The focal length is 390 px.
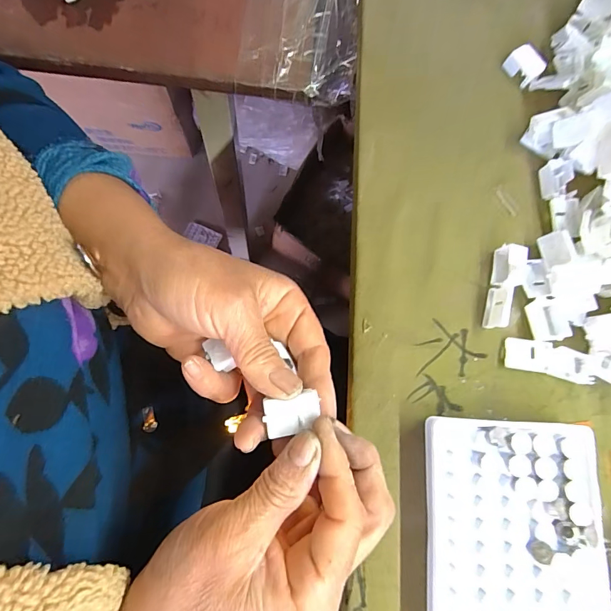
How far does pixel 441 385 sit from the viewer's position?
0.817ft

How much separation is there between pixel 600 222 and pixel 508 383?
123 millimetres

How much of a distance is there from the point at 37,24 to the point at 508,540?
506 millimetres

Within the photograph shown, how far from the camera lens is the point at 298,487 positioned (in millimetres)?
175

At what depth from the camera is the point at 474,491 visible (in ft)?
0.72

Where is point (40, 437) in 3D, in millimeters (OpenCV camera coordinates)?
(-120, 59, 178)

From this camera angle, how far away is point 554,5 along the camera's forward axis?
310 millimetres

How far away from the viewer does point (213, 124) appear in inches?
18.84

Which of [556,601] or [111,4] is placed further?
[111,4]

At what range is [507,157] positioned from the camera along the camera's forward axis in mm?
287

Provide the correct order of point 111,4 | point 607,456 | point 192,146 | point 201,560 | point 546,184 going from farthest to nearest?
point 192,146 > point 111,4 > point 546,184 > point 607,456 > point 201,560

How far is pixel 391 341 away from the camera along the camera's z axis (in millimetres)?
251

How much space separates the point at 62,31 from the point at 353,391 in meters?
0.37

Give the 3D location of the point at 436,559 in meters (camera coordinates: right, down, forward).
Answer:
(0.071, 0.138, 0.214)

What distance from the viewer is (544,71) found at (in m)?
0.30

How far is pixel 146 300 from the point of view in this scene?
0.670 ft

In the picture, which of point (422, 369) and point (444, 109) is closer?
point (422, 369)

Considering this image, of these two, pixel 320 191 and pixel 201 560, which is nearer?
pixel 201 560

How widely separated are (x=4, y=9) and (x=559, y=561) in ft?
1.83

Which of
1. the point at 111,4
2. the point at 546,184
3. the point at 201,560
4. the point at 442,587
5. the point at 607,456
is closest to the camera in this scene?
the point at 201,560

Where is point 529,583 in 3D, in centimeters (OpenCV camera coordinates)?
(12.1, 15.0, 21.3)

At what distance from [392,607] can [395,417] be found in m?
0.10

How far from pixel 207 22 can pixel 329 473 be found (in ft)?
1.23
